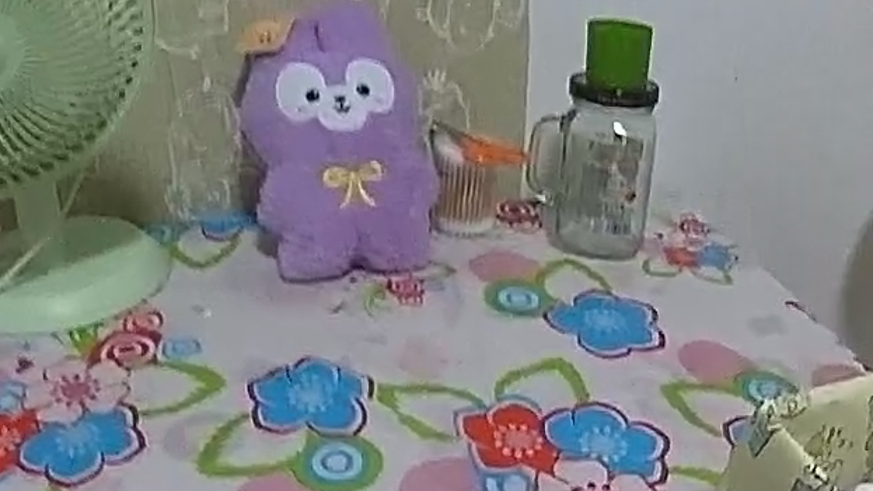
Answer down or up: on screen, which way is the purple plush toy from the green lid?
Down.
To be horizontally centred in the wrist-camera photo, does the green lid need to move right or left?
Left.
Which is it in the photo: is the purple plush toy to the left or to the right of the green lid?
Left.
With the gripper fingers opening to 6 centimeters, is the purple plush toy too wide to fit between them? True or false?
True.
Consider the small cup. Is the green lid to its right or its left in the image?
Right.
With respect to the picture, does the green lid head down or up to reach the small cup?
Down.
